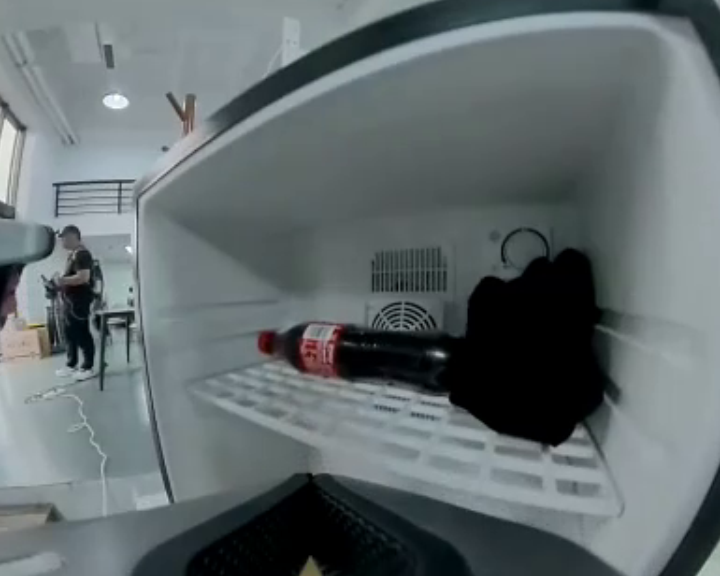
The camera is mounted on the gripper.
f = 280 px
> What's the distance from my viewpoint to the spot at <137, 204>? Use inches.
8.9 inches
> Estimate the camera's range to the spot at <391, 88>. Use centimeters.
12.2 centimeters
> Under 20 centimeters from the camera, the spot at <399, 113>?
Yes
